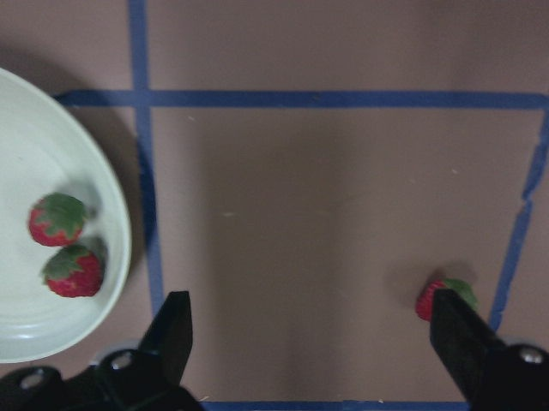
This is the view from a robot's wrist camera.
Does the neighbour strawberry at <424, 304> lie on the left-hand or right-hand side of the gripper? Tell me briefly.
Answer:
Right for the neighbour strawberry at <424, 304>.
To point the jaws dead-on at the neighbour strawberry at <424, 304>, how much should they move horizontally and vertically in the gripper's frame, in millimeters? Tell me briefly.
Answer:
You'd move 80 millimeters to the right and 48 millimeters down.
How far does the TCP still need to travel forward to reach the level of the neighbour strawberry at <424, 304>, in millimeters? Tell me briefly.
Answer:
98 millimeters.
